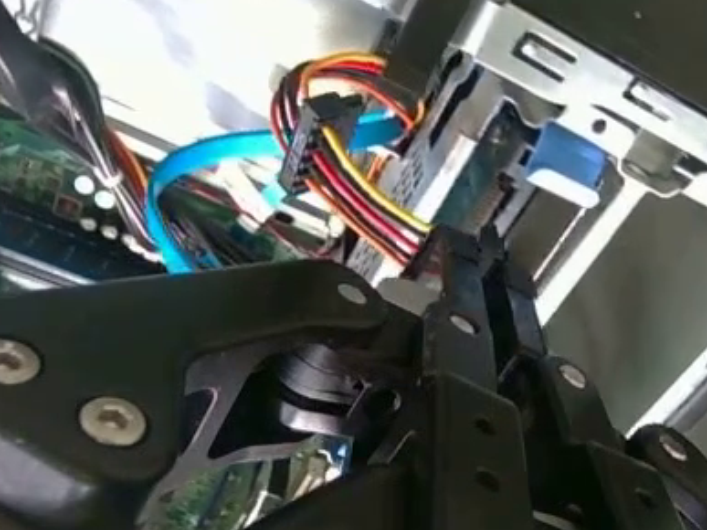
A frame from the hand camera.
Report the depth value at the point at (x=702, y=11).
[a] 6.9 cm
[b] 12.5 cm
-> b
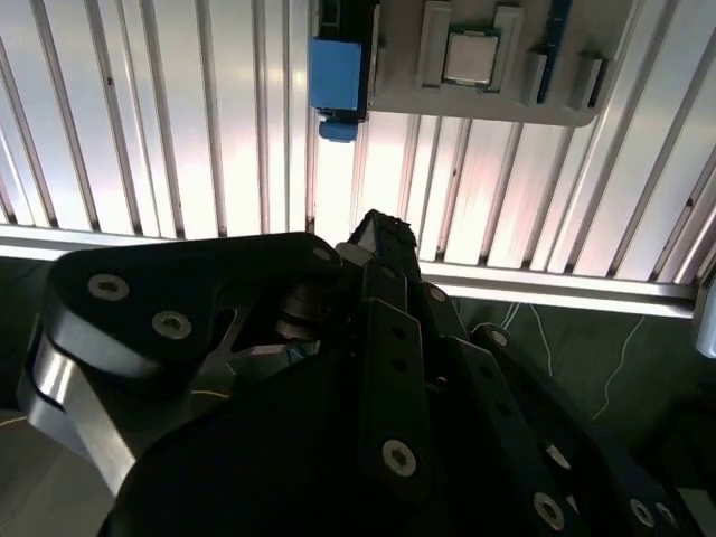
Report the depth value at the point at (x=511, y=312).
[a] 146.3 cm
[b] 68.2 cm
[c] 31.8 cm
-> a
